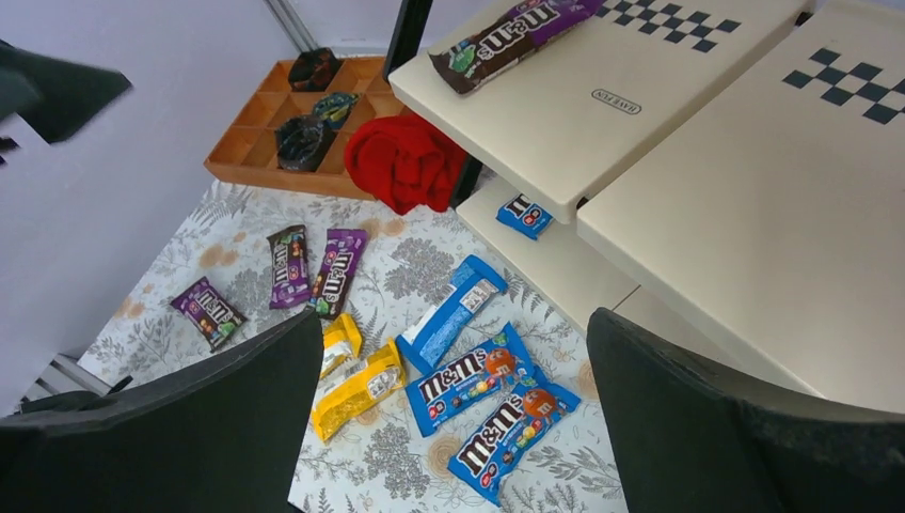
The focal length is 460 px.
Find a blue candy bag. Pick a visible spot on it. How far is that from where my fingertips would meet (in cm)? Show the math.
Where the fingertips would meet: pixel (454, 318), depth ≈ 14.9 cm
Blue candy bag: pixel (425, 341), depth ≈ 51.6 cm
Forward = object depth - fingertip depth = 51.6 - 14.9 = 36.7 cm
Right of the fingertips ≈ -3.5 cm
Down from the fingertips ≈ 7.0 cm
Total distance = sqrt(forward^2 + right^2 + down^2) = sqrt(36.7^2 + (-3.5)^2 + 7.0^2) = 37.5 cm
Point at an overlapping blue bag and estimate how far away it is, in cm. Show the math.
Position in the image: (538, 403)
Opposite edges: (471, 485), (552, 383)
Span in pixels = sqrt((552 - 471)^2 + (485 - 383)^2) = 130 px
Physical span ≈ 12.2 cm
Depth = focal length * physical span / span in pixels = 460 * 12.2 / 130 = 43.2 cm
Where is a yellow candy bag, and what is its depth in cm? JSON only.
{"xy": [363, 382], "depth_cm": 50.7}
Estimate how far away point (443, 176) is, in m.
0.615
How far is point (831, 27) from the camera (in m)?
0.298
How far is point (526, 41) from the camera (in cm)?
36.6
